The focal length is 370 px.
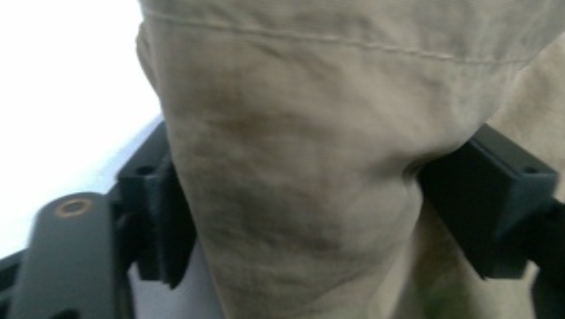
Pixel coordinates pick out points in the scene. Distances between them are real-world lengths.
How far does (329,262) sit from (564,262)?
4.3cm

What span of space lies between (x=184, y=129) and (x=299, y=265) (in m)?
0.035

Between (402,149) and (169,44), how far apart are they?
0.042 m

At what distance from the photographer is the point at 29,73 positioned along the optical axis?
4.13 inches

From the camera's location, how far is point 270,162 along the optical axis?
0.201ft

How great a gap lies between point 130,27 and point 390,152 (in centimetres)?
9.6

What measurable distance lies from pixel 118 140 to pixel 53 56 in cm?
3.1

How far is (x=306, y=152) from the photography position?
6.0cm

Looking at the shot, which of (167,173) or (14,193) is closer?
(167,173)

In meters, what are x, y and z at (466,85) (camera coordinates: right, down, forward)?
(0.033, -0.013, 0.065)

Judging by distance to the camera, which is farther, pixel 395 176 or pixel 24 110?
pixel 24 110

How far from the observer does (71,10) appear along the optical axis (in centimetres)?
11.4

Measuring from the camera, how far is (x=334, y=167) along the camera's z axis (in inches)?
2.43

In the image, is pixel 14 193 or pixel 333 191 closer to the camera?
pixel 333 191

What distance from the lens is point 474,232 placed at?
3.19 inches

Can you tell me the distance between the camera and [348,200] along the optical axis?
6.6cm

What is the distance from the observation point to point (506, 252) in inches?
2.98

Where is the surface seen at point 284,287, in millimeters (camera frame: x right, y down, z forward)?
(0, 26, 75)

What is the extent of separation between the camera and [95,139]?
106 mm

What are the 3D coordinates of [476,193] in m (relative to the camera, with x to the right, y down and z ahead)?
(0.044, 0.008, 0.080)
